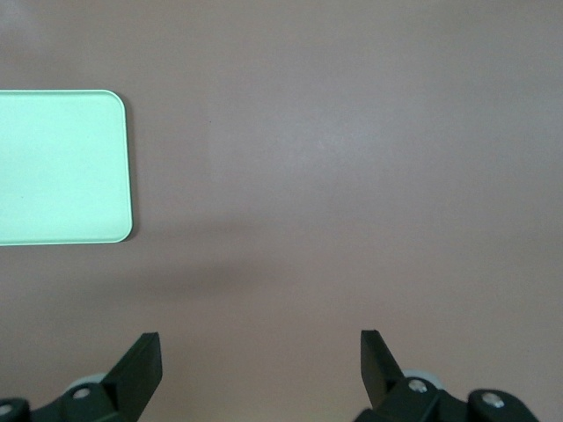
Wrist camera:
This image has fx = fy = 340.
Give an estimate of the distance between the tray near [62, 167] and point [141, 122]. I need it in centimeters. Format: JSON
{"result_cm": 16.0}
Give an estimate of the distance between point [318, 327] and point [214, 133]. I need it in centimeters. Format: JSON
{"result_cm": 41.0}
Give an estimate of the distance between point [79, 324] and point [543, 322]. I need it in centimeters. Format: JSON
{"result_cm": 89.6}
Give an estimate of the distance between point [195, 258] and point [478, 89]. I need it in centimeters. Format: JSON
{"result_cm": 60.1}
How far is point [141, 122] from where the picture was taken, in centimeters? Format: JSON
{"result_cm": 59.4}
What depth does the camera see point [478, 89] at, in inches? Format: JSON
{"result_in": 24.2}
